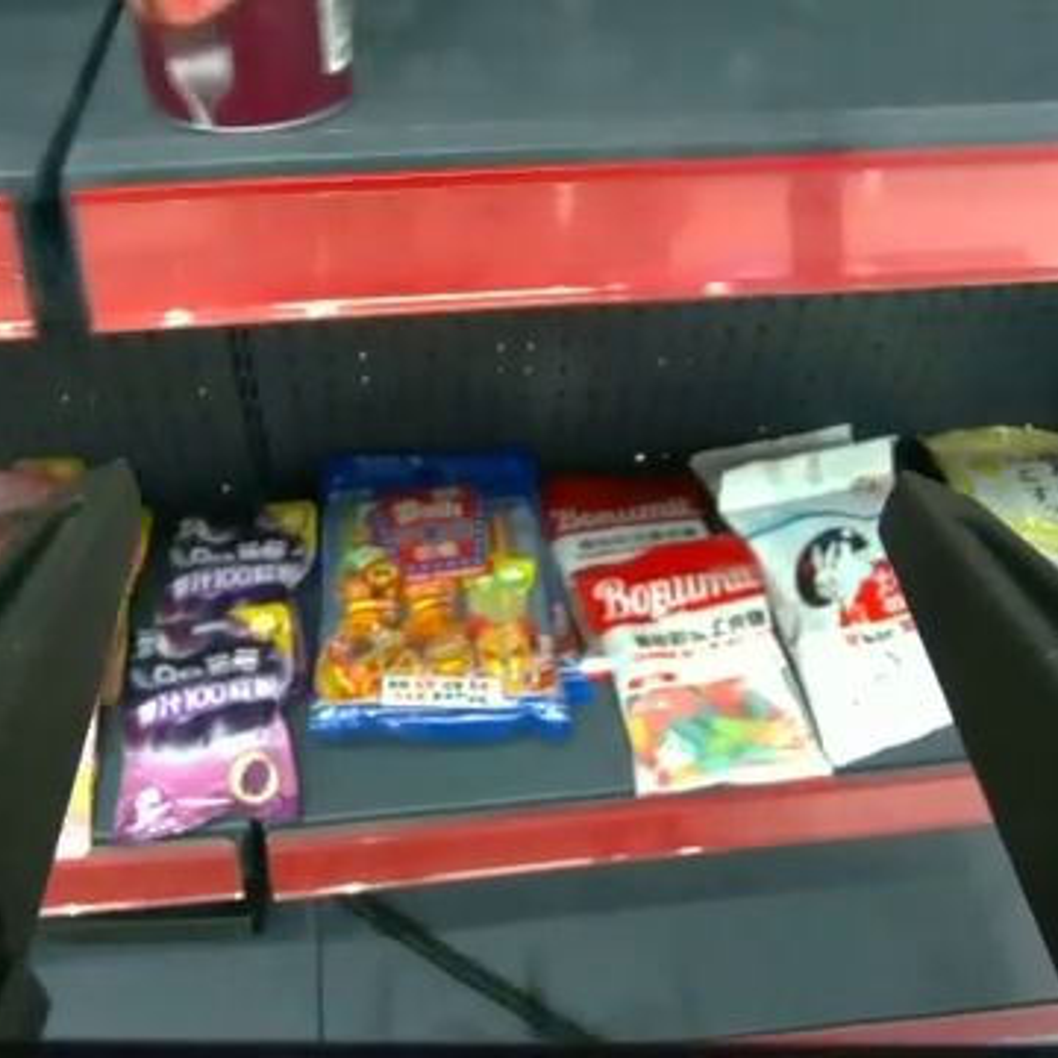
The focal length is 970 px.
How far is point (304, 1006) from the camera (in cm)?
88.1
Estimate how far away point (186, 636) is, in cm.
65.4
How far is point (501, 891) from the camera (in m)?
0.945
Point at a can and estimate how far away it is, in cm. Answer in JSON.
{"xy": [248, 60], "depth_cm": 27.7}
